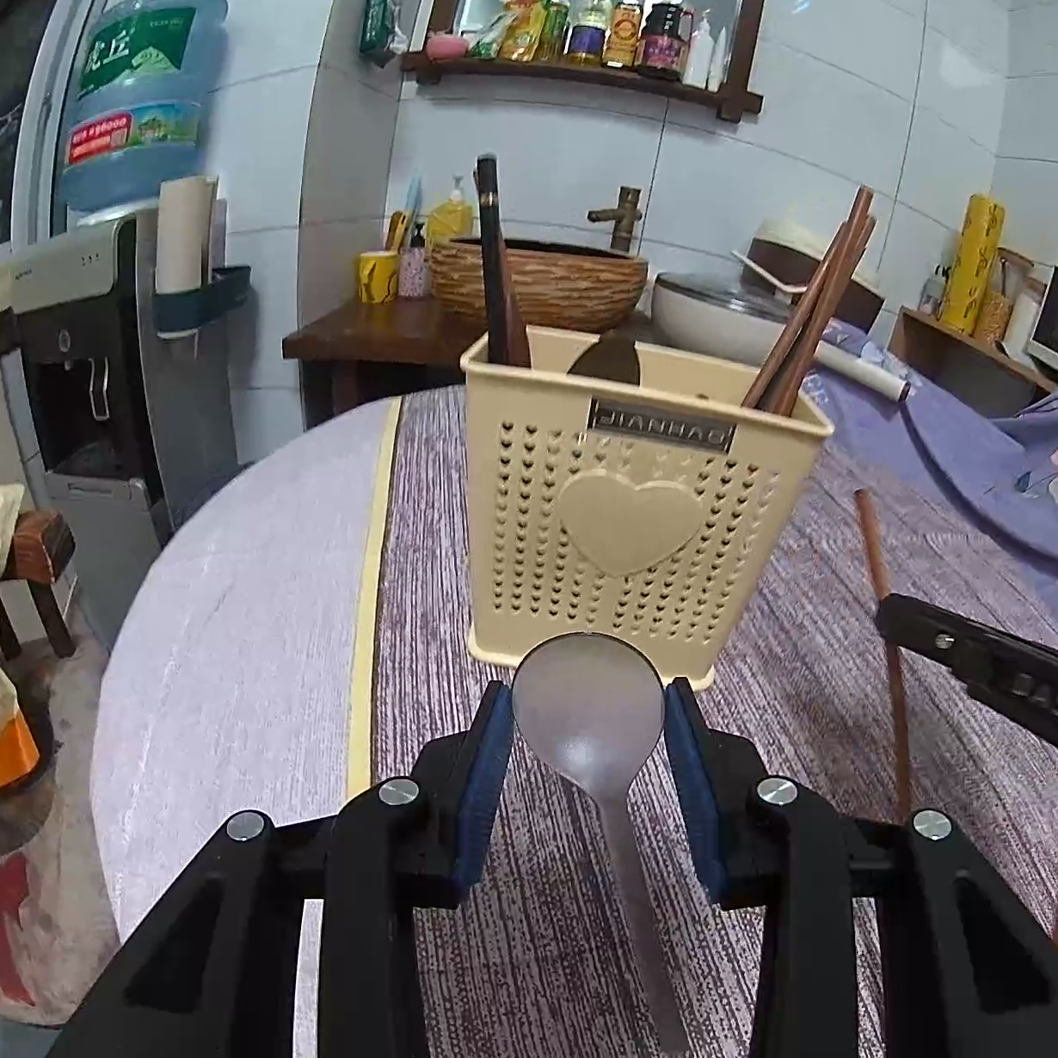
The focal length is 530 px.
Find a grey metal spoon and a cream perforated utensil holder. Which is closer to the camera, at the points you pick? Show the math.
Grey metal spoon: pixel (584, 693), depth ≈ 12.3 cm
Cream perforated utensil holder: pixel (627, 511), depth ≈ 20.6 cm
Depths: 12.3 < 20.6
Closer to the camera: grey metal spoon
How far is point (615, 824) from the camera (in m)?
0.109
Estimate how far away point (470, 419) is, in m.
0.188
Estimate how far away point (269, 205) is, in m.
0.608
